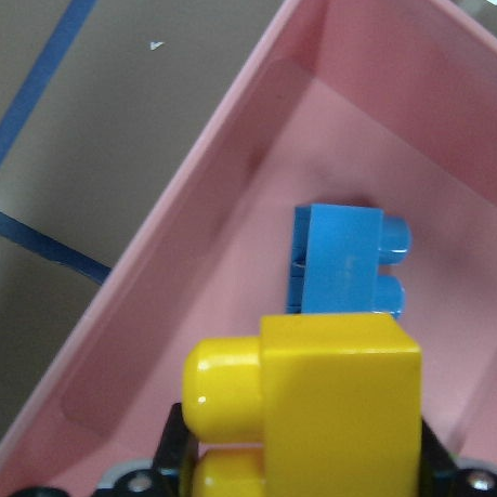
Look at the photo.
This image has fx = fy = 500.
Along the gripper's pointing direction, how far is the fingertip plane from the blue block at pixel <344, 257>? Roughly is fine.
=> Estimated 0.09 metres.
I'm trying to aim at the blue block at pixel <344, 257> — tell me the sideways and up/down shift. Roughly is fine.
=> About 0.03 metres right and 0.04 metres up.
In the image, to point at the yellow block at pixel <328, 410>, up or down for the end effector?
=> Up, in its own frame.
